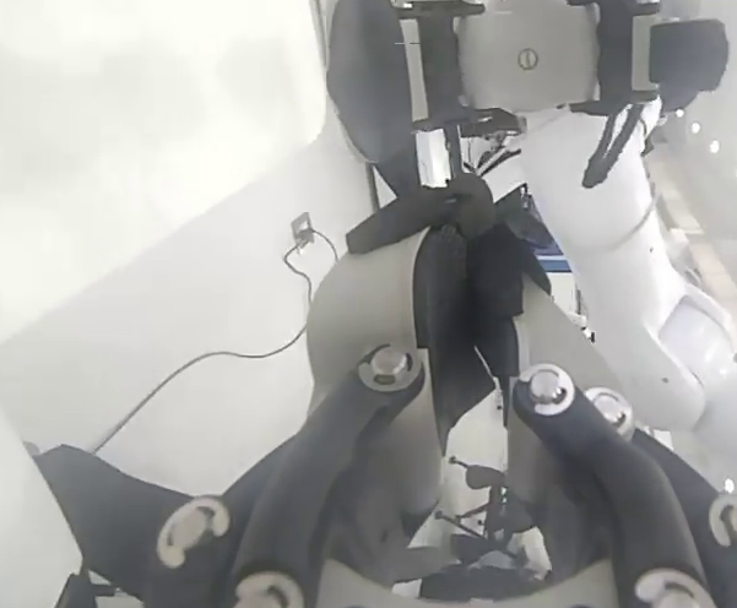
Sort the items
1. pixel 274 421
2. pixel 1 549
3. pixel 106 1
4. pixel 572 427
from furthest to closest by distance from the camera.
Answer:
1. pixel 274 421
2. pixel 1 549
3. pixel 106 1
4. pixel 572 427

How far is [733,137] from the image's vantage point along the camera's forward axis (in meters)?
5.731

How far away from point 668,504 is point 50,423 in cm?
124.7

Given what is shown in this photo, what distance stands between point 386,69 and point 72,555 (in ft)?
2.525

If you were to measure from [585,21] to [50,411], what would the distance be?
1185 mm

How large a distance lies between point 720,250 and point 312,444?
7.286 m

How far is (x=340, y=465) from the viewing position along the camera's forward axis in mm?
84

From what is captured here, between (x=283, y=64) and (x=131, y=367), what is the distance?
98.3cm

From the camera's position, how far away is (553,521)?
8.7cm

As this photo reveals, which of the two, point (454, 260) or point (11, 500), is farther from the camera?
point (11, 500)

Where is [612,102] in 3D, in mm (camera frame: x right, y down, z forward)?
(99, -82, 198)

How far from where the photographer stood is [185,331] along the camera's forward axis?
1.460m

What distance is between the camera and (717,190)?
19.546 feet

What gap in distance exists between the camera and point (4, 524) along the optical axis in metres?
0.682

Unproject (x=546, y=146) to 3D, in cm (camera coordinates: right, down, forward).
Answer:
(11.5, -10.2, 32.4)

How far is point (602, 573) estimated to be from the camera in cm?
6.5

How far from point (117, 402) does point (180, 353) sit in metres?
0.197

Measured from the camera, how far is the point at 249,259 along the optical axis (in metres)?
1.672

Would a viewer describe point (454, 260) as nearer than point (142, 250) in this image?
Yes

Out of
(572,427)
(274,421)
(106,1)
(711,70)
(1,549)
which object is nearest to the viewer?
(572,427)

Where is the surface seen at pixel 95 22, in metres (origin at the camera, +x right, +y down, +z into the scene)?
(-0.140, -0.153, 0.314)

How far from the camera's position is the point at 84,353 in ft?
3.943
